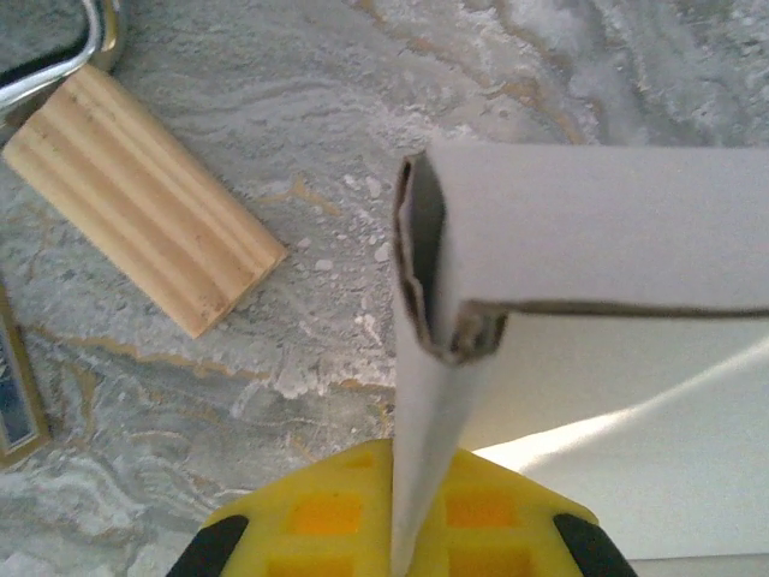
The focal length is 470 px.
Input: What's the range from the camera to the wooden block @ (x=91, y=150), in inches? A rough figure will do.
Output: 4 inches
